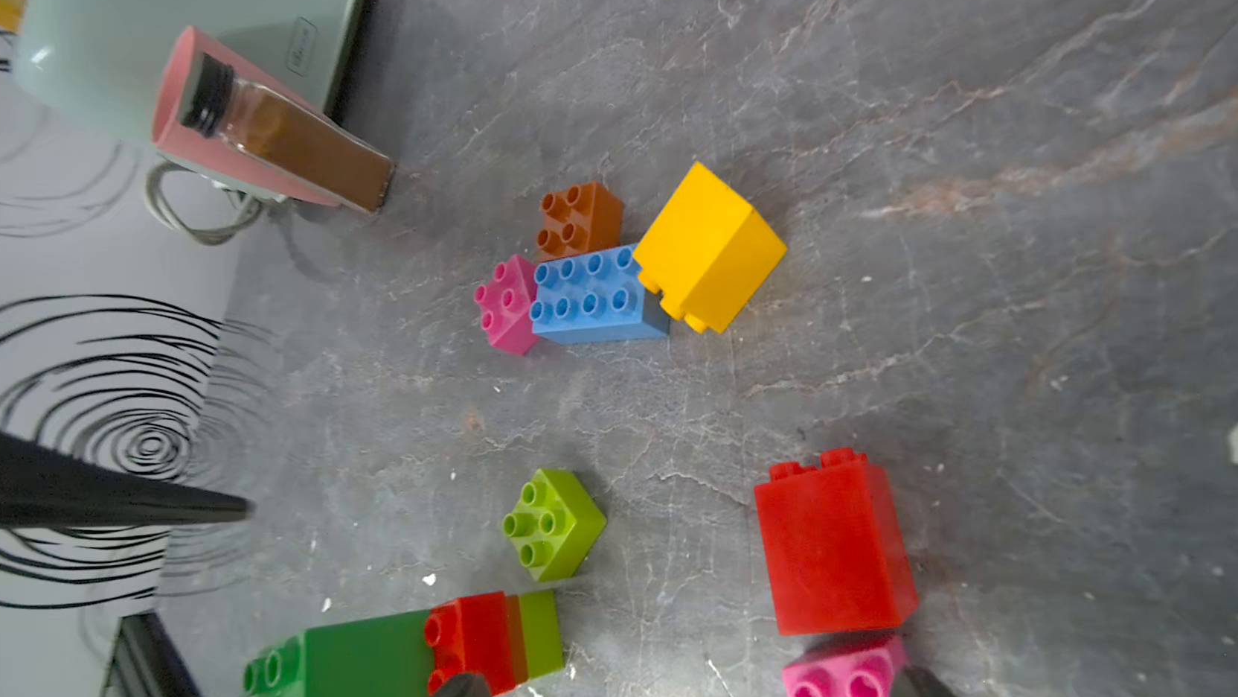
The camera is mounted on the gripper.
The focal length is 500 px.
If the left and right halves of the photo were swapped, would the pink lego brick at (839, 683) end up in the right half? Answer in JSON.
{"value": "no"}
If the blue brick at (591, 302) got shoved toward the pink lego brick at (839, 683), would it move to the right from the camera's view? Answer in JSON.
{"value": "yes"}
